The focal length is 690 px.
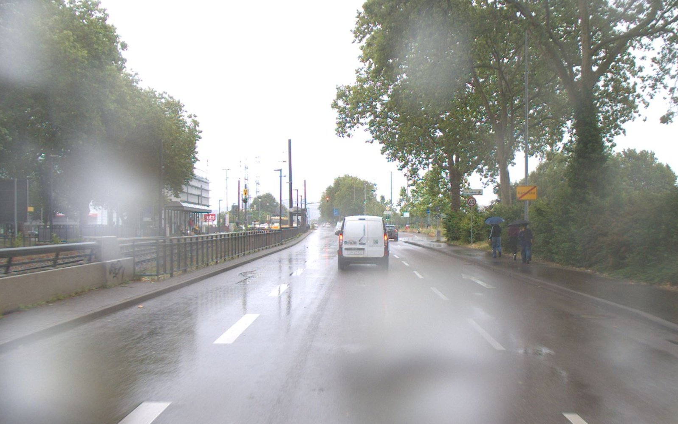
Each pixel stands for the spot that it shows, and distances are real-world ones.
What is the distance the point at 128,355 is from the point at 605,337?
5.35m

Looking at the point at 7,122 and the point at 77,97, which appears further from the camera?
the point at 7,122

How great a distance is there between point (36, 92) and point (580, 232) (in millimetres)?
43796

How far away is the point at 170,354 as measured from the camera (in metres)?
6.79

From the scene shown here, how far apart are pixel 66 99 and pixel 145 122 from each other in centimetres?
2608

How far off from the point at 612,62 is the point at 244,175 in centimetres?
2606

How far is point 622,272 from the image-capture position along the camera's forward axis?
18.1 m

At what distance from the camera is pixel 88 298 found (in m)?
11.1

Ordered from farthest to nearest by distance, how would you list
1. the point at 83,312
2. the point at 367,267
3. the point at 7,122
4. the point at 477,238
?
the point at 7,122, the point at 477,238, the point at 367,267, the point at 83,312

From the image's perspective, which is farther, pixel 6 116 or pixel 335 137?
pixel 335 137

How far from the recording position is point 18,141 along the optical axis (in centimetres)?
5237

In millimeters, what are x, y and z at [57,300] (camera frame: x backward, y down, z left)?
(-10444, 1255, 4187)

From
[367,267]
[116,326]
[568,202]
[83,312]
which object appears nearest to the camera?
[116,326]

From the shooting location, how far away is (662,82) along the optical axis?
2762 centimetres

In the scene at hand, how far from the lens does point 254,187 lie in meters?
44.5

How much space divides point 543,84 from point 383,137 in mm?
18162

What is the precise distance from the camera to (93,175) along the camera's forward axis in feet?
231

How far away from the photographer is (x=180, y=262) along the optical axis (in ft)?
61.6

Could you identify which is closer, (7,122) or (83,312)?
(83,312)

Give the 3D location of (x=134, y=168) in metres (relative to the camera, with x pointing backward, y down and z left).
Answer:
(-80.98, -4.75, 23.71)

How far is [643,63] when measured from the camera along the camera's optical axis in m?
26.9

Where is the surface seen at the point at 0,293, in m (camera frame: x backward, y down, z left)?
(-9.85, 1.10, 4.74)

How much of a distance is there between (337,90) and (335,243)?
1268 inches
